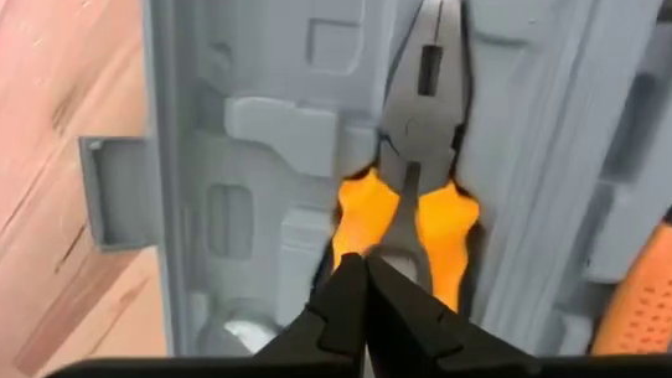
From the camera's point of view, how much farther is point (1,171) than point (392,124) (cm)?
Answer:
4.2 centimeters farther.
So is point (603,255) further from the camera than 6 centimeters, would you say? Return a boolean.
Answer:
True
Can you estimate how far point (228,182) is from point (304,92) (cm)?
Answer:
Roughly 4.4 centimeters.
